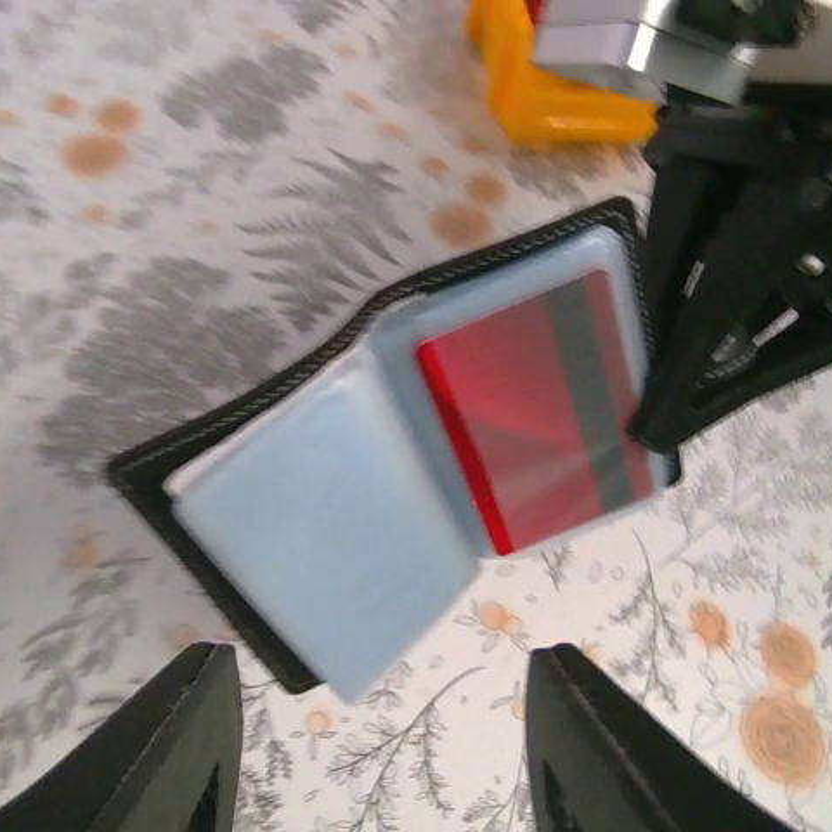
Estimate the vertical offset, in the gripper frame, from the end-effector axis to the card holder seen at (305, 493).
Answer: down 26 mm
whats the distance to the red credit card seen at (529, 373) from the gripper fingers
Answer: 124 mm
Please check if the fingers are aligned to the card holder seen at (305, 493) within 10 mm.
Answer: no
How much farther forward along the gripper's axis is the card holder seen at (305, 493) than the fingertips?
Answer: 91 mm
